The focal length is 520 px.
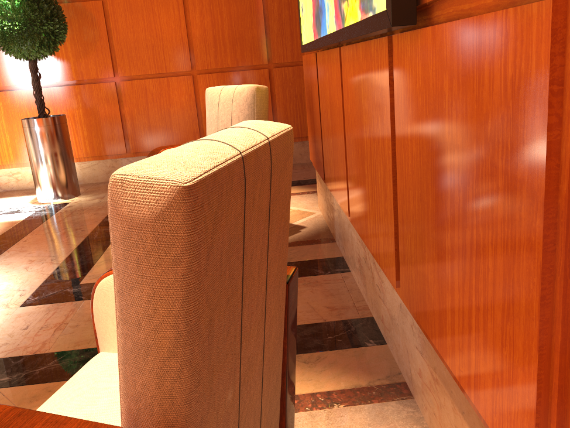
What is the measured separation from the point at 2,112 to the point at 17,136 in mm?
286

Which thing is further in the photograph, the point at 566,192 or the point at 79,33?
the point at 79,33

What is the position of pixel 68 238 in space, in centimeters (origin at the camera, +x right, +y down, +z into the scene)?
(-155, 17, 373)

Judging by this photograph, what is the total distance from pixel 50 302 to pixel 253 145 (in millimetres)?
2198

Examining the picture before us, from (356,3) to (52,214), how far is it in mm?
3743

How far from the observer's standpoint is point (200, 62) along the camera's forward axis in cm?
535

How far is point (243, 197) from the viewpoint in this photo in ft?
2.68

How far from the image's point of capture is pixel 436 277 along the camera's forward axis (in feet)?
3.98

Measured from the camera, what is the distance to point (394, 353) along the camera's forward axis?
191cm

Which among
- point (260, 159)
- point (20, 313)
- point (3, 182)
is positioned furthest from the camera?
point (3, 182)

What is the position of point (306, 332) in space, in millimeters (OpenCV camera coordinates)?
(90, 485, 2149)

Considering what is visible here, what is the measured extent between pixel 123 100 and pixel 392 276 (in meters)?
4.49

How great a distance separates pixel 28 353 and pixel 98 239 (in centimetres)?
152

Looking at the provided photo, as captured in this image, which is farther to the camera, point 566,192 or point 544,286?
point 544,286

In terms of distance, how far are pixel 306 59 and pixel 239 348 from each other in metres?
2.84

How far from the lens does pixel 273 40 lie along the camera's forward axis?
17.5 ft

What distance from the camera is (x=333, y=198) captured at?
307 centimetres

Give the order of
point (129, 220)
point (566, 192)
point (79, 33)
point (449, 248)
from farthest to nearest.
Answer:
point (79, 33)
point (449, 248)
point (566, 192)
point (129, 220)

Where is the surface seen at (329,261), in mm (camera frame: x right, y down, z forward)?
(247, 261, 2874)

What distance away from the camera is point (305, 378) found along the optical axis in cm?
184

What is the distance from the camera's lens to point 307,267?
2812 millimetres

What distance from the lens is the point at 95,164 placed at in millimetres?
5603

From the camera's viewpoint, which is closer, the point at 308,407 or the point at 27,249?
the point at 308,407
